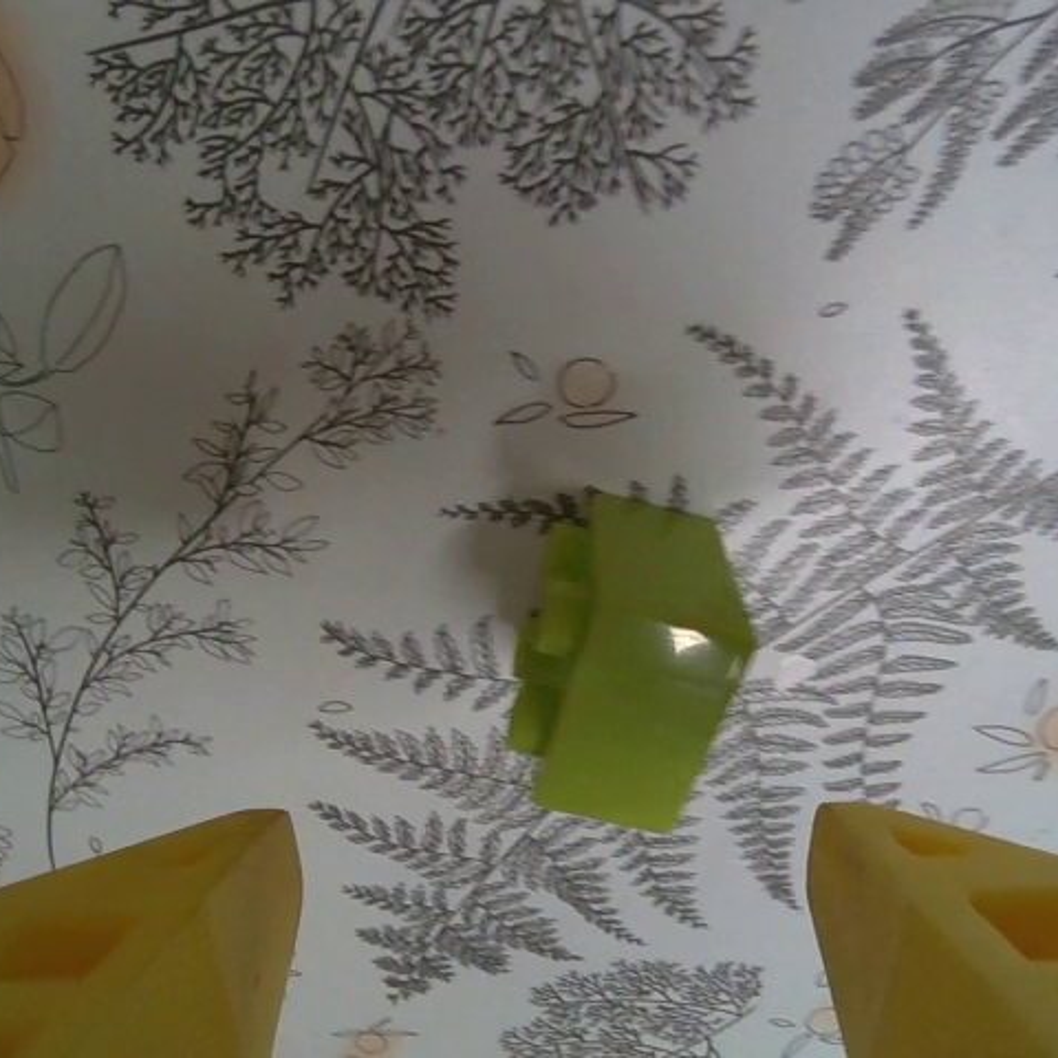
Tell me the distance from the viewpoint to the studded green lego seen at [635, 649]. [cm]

9.8 centimetres

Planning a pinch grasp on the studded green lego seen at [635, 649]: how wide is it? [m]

0.026 metres

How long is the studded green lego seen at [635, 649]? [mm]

43 millimetres

